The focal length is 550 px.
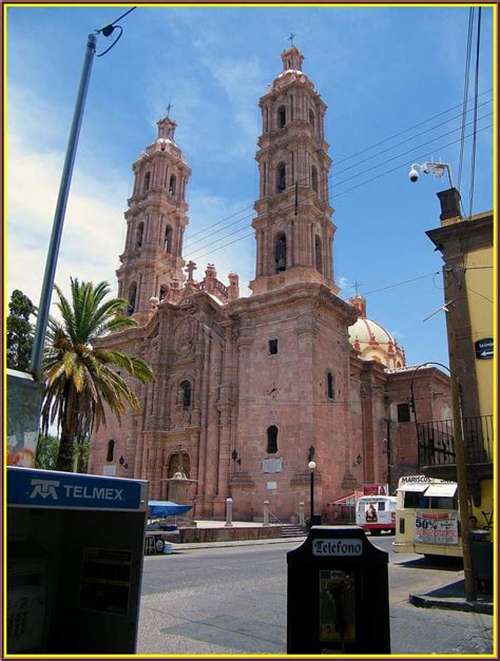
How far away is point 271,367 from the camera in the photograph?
3475 cm

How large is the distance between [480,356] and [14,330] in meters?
25.1

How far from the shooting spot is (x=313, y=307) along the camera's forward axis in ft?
112

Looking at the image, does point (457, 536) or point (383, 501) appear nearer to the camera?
point (457, 536)

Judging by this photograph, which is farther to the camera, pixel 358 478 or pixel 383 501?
pixel 358 478

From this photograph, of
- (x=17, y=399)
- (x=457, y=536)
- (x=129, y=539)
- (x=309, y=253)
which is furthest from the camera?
(x=309, y=253)

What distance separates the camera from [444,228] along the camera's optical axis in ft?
53.7

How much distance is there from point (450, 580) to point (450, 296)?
25.1ft

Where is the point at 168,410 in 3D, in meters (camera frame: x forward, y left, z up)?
(40.59, 6.01, -5.90)

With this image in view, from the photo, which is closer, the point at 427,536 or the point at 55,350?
the point at 427,536

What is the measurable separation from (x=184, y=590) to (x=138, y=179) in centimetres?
4611

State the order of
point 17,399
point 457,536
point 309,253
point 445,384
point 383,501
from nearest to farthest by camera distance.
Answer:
point 17,399
point 457,536
point 383,501
point 309,253
point 445,384

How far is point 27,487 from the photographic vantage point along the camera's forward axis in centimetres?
439

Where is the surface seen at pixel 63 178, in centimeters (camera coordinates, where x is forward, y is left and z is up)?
(956, 323, 263)

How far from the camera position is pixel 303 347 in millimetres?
33438

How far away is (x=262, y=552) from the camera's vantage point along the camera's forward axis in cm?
2025

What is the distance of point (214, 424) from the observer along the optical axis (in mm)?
36469

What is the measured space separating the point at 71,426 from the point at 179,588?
423 inches

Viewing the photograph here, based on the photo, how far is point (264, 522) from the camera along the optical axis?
29578mm

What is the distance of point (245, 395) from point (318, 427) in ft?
18.3

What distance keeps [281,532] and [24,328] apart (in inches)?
710

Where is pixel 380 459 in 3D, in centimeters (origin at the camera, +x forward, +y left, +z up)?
(4306, -1017, -1004)

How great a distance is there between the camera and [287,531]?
28.9 m
